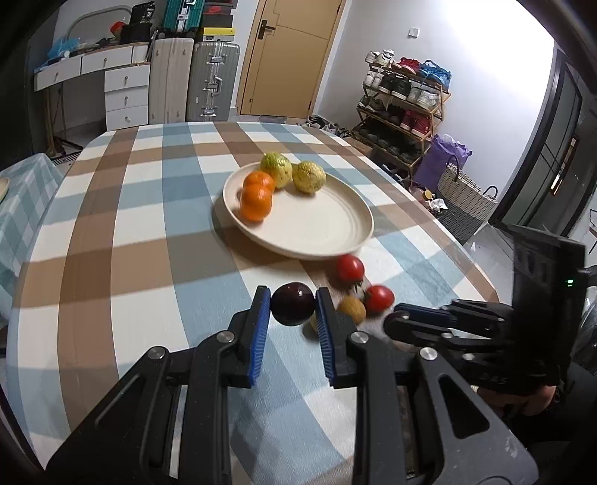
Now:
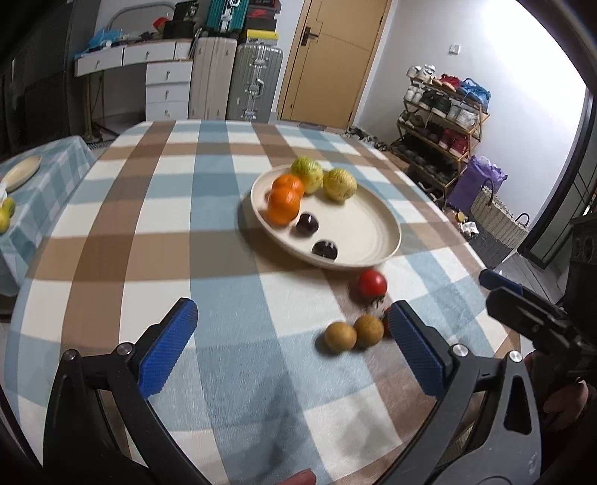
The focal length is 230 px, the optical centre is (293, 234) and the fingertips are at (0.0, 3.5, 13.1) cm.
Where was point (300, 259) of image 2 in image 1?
[278, 253]
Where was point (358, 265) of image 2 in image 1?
[335, 253]
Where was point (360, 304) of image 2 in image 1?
[340, 288]
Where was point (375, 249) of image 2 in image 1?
[349, 236]
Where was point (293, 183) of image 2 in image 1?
[263, 180]
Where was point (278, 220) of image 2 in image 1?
[252, 217]
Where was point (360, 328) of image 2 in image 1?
[343, 310]
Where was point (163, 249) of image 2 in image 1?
[143, 259]
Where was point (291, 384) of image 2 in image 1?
[286, 371]
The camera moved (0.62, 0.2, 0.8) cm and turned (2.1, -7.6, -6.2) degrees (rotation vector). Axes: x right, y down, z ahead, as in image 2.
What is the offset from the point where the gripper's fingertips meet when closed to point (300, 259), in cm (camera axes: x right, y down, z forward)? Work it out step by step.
Same point in image 1: (278, 253)
Lens distortion: small
Corrected for the turn = (278, 253) rotated by (-2.1, 7.6, 6.2) degrees = (306, 261)
Disparity in x = 306 - 300 = 6 px, too small to triangulate
Depth by eye ~ 25.6 cm
Right of the camera = (x - centre x) * depth / focal length = (300 - 293) * 25.6 / 230 = 0.8 cm
Down from the camera = (y - centre y) * depth / focal length = (259 - 234) * 25.6 / 230 = 2.8 cm
Offset = (right, down, depth) - fingertips = (0.8, 2.8, 25.6) - (0.0, 3.5, 13.1) = (0.8, -0.7, 12.5) cm
Is that point where the fingertips would close? no
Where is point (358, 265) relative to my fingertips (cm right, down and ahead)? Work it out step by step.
Same point in image 1: (335, 253)
Lens distortion: small
Corrected for the turn = (335, 253) rotated by (-2.1, 7.6, 6.2) degrees = (365, 269)
Disparity in x = 365 - 358 = 7 px, too small to triangulate
Depth by eye ~ 25.0 cm
Right of the camera ~ 7.4 cm
Down from the camera ~ 3.4 cm
Offset = (right, down, depth) - fingertips = (7.4, 3.4, 25.0) - (0.0, 3.5, 13.1) = (7.4, -0.1, 11.9) cm
Is that point where the fingertips would close? no
